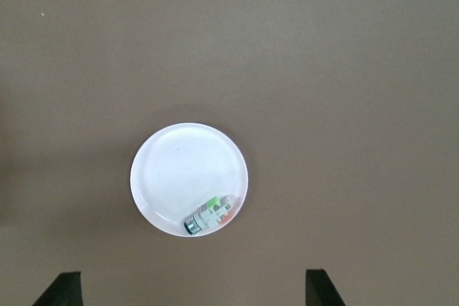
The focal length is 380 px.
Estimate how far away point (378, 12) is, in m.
0.584
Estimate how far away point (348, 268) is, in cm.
64.8
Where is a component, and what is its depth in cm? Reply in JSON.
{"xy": [208, 216], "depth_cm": 58.9}
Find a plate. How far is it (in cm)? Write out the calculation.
Location: (182, 167)
Endpoints: (130, 180), (248, 180)
Apparent size = 248 - 130 = 118 px
True size ~ 18.6 cm
Depth = focal length * true size / apparent size = 380 * 18.6 / 118 = 59.9 cm
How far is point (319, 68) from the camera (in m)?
0.595
